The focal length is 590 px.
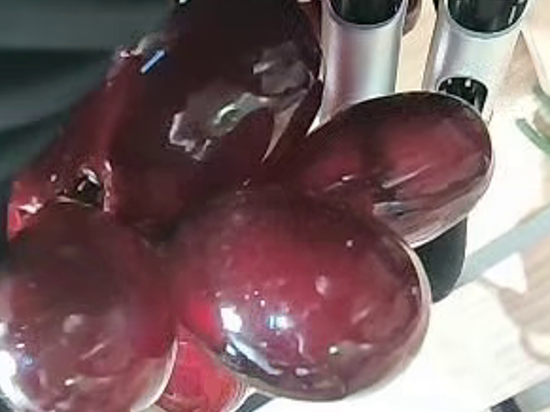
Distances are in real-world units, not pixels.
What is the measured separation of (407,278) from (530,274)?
26.4 cm

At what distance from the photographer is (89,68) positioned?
65 mm

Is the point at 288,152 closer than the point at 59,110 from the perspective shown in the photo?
No

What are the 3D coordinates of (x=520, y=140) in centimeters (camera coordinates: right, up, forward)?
(13.7, 3.6, 33.5)

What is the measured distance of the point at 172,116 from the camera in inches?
3.81

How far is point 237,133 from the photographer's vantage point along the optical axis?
9.9cm

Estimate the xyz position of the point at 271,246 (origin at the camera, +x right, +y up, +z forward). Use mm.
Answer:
(0, -6, 86)

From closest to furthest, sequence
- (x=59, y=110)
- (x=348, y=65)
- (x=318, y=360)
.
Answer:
(x=59, y=110) → (x=318, y=360) → (x=348, y=65)

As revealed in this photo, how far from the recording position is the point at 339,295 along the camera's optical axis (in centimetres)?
8.4

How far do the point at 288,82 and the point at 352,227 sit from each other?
0.03 m

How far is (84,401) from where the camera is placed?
85 millimetres

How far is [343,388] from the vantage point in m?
0.09

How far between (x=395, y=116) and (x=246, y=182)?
27 millimetres

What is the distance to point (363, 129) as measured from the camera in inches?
3.92

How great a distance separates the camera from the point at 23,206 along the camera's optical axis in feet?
0.32

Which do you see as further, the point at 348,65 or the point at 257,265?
the point at 348,65

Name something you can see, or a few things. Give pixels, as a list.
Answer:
- grapes (233,257)
